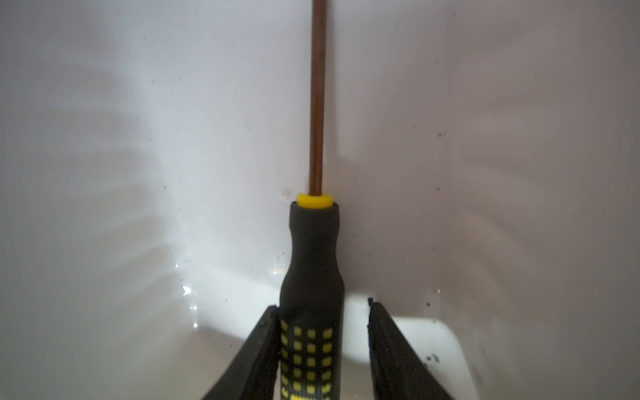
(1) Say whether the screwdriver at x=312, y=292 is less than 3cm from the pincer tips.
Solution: Yes
